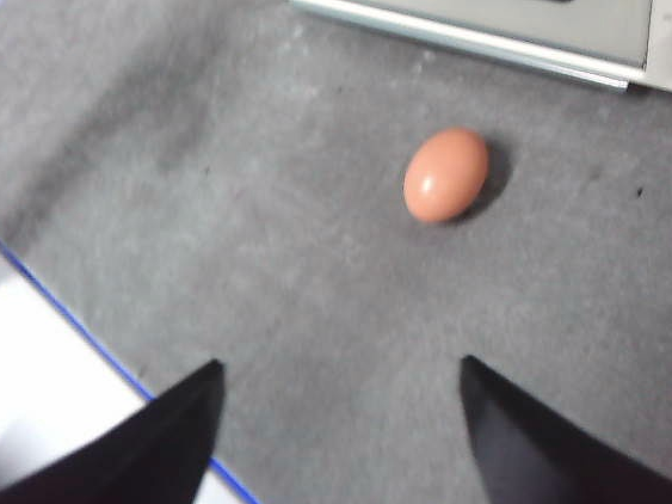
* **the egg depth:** 30.0 centimetres
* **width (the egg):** 4.2 centimetres
